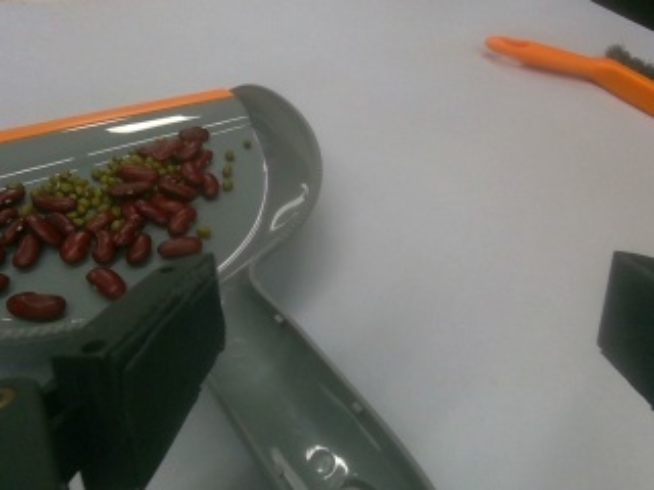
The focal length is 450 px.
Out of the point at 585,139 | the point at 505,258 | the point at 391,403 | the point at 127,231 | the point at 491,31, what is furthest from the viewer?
the point at 491,31

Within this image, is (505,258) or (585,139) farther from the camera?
(585,139)

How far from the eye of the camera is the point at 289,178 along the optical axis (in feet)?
0.739

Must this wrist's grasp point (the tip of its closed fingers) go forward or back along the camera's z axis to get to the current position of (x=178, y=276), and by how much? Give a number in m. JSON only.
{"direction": "back", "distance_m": 0.030}

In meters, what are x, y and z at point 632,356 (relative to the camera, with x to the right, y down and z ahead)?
(0.057, 0.021, 0.078)

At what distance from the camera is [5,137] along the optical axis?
0.218 m

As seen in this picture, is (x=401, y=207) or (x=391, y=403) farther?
(x=401, y=207)

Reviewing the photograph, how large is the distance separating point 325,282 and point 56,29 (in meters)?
0.253

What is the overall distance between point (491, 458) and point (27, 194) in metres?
0.209

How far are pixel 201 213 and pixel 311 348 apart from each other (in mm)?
103

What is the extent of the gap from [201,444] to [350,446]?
0.056 meters

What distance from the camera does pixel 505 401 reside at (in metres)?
0.160

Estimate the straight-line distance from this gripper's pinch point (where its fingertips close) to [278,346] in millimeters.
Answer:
42

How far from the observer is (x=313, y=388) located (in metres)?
0.119

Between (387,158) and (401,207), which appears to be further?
(387,158)

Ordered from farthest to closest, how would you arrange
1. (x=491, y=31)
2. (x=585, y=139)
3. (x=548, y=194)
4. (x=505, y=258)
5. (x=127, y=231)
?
1. (x=491, y=31)
2. (x=585, y=139)
3. (x=548, y=194)
4. (x=505, y=258)
5. (x=127, y=231)

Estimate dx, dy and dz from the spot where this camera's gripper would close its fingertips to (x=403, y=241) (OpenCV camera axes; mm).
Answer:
(17, -9, 98)

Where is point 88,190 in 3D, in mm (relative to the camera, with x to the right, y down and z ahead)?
(-101, -23, 199)

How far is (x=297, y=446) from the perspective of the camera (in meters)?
0.111

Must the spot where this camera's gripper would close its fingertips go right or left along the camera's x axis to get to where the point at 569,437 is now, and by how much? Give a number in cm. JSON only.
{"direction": "right", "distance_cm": 6.8}

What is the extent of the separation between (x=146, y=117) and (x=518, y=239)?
0.677 feet

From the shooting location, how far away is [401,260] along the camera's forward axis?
7.94 inches

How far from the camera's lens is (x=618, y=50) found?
39.4 cm

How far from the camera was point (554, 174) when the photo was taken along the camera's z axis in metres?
0.263

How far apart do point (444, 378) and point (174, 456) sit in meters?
0.095

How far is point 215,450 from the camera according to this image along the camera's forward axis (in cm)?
14.0

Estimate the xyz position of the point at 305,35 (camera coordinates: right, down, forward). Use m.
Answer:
(-0.016, -0.161, 0.342)
